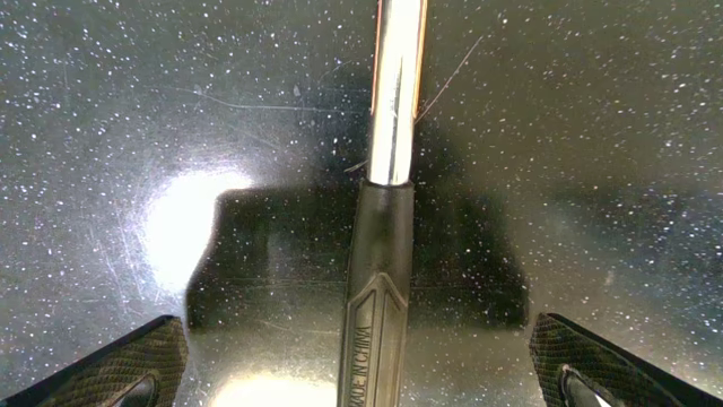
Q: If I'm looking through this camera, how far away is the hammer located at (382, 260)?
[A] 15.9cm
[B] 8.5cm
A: B
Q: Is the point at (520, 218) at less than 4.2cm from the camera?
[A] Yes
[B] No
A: B
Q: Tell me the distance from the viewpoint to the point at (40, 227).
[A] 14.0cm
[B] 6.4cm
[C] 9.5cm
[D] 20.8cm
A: C
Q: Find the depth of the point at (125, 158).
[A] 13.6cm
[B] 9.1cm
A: B
